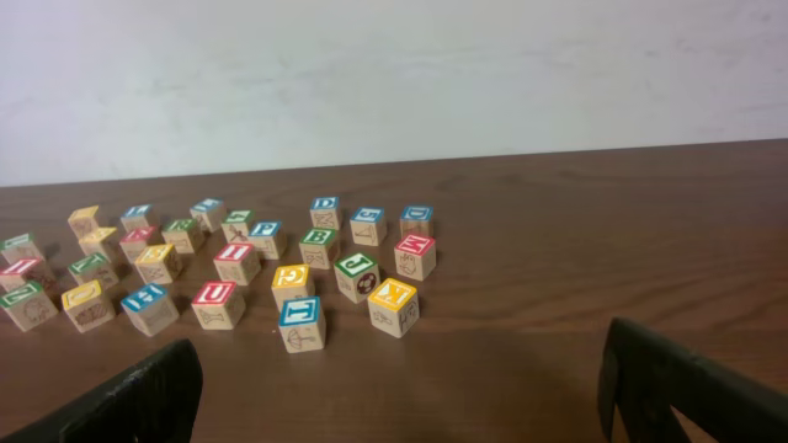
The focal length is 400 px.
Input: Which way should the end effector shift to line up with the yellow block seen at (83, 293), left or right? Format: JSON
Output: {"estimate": "left"}
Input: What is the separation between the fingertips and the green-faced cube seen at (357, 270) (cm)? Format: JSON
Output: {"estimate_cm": 25.9}
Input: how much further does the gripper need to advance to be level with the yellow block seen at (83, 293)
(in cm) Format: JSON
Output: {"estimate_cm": 22.9}
